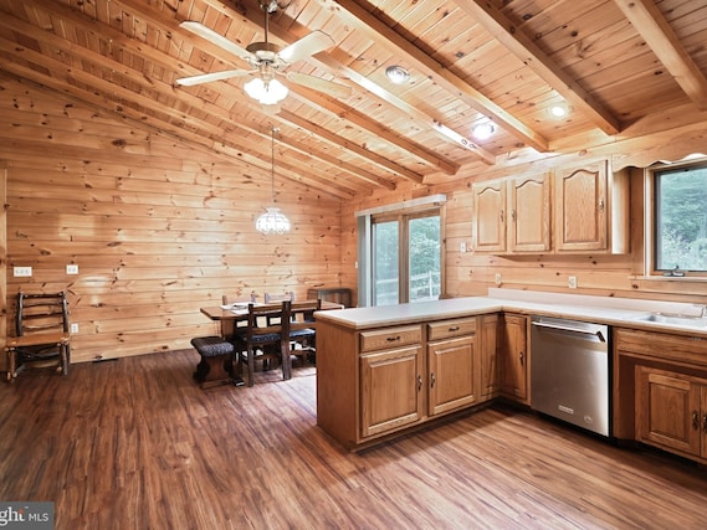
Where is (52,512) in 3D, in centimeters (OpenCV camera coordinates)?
(-152, 125, 206)

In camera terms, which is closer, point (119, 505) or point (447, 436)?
point (119, 505)

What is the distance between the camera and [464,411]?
126 inches

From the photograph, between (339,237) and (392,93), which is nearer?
(392,93)

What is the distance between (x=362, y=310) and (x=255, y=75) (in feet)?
5.79

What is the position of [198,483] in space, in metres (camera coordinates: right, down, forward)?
(-0.89, 1.26, 2.31)

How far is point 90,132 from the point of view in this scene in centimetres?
507

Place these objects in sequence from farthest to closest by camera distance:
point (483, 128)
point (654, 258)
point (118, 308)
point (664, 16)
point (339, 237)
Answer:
point (339, 237) > point (118, 308) > point (483, 128) > point (654, 258) > point (664, 16)

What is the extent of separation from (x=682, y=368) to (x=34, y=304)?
20.3ft

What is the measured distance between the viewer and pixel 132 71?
402 cm

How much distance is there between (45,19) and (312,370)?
4127 mm

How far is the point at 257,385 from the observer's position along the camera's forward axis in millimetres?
4087

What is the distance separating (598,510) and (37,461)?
330cm

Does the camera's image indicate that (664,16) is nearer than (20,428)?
Yes

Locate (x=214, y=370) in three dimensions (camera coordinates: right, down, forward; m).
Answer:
(-1.41, 1.08, 4.09)

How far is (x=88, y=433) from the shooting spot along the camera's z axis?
299 centimetres

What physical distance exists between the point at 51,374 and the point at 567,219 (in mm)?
5504

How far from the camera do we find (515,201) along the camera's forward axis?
354cm

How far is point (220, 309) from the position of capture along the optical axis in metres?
4.50

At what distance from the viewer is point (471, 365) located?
3.13 meters

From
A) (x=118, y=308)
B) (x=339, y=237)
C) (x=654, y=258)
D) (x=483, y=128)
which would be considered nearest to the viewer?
(x=654, y=258)

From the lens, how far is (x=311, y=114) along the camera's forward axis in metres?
4.18

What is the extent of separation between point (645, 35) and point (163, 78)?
407 cm
